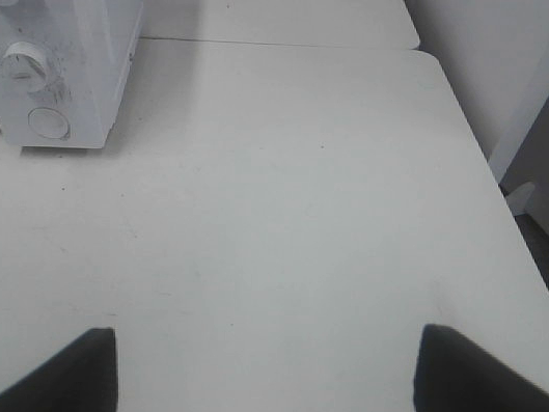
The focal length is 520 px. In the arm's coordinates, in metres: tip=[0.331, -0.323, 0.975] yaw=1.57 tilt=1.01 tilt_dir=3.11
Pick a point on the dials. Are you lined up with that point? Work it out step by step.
Dials: pixel (24, 62)
Going straight down, the gripper lands: below the image
Error right in the image ~ -0.184 m
Error up in the image ~ 0.319 m
Image right, in the arm's axes = (cos(yaw), sin(yaw)) = (cos(1.57), sin(1.57)) = (0.001, 1.000)
Image up, in the arm's axes = (-sin(yaw), cos(yaw)) = (-1.000, 0.001)
Move = error right * image right + error up * image up = -0.184 * (0.001, 1.000) + 0.319 * (-1.000, 0.001) = (-0.319, -0.184) m
Target = tip + move = (0.331, -0.323) + (-0.319, -0.184) = (0.012, -0.507) m
Length of the move = sqrt((-0.319)**2 + (-0.184)**2) = 0.368 m
Lined up (within 0.02 m)? 0.368 >= 0.02, so no
